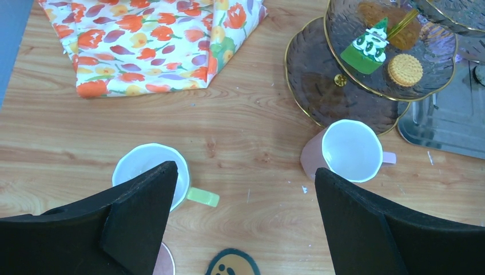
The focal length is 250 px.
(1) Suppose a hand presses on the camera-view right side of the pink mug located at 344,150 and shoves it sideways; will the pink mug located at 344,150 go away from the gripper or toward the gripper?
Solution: toward the gripper
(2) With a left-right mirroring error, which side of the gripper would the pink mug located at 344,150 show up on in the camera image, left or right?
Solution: left
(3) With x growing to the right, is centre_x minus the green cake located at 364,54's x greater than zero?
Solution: no
